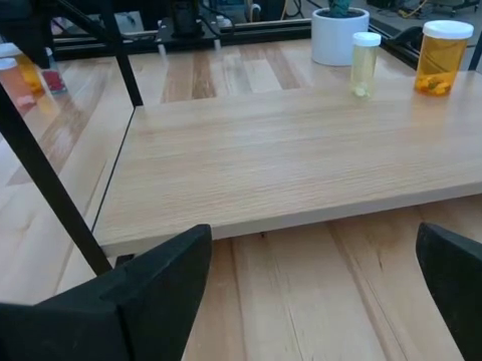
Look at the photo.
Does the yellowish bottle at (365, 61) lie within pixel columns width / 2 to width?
yes
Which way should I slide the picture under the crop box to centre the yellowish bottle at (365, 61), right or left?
left
